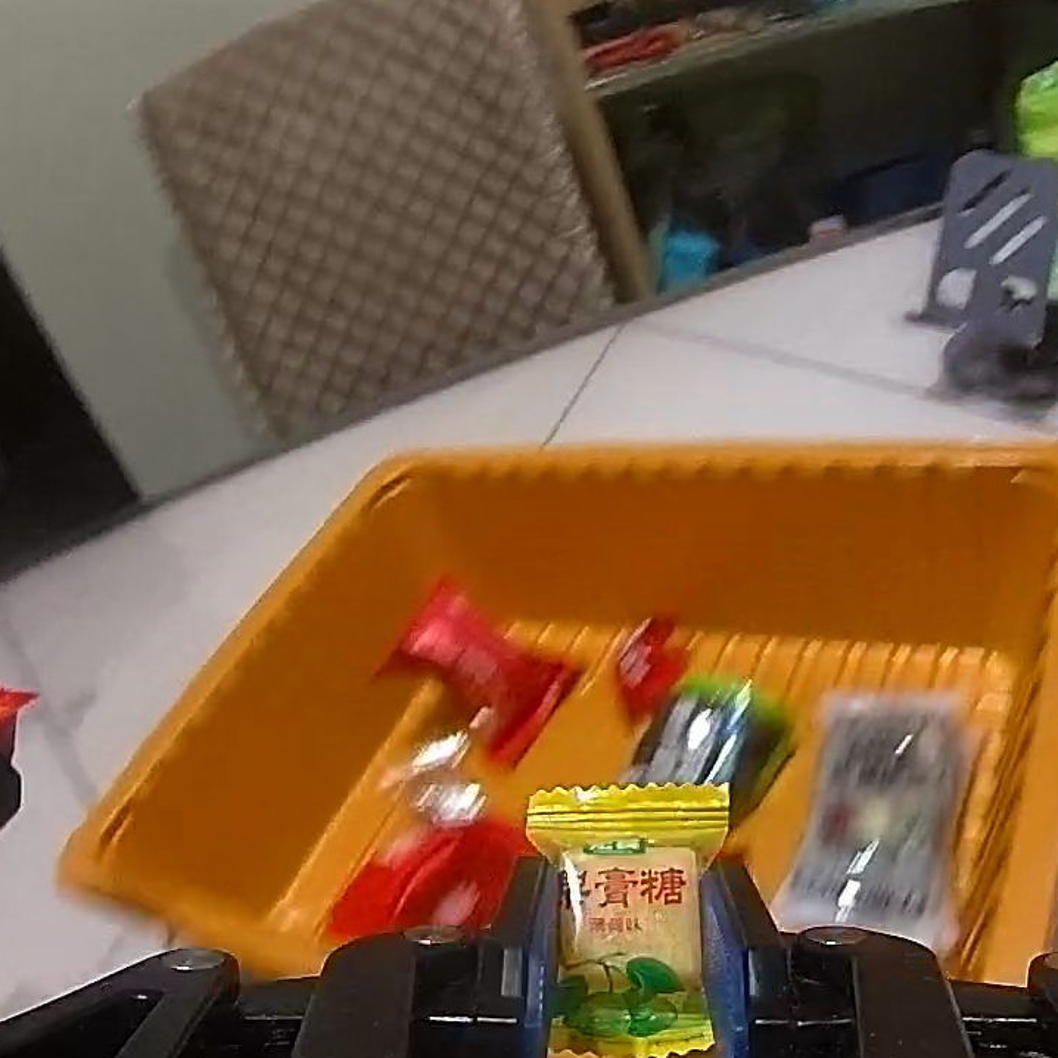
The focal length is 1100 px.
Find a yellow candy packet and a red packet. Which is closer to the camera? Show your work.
Yellow candy packet: pixel (634, 850), depth ≈ 13.9 cm
Red packet: pixel (512, 684), depth ≈ 37.8 cm
Comparison: 13.9 < 37.8
Closer to the camera: yellow candy packet
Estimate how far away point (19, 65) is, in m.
1.104
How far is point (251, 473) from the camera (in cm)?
62.3
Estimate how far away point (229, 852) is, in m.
0.344
